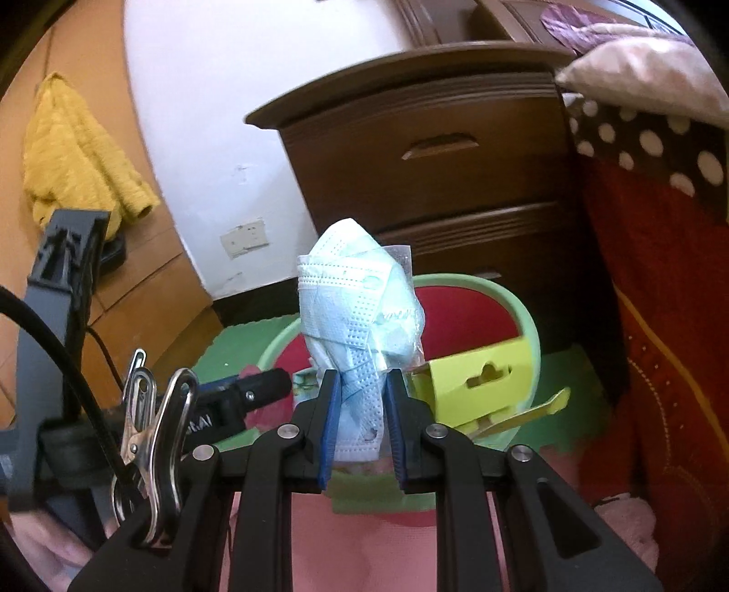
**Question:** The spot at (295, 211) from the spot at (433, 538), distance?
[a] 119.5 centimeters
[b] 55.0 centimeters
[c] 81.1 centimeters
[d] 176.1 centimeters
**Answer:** c

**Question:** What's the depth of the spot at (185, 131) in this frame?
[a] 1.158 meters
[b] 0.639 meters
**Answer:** b

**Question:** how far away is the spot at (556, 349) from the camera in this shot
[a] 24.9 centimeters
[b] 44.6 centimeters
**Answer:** b

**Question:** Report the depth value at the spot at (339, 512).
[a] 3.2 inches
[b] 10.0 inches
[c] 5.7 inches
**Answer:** c

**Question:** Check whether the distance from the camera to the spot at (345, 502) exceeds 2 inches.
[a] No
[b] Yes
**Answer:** b

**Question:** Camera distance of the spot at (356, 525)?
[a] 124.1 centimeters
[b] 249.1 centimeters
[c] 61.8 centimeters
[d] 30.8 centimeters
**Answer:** d

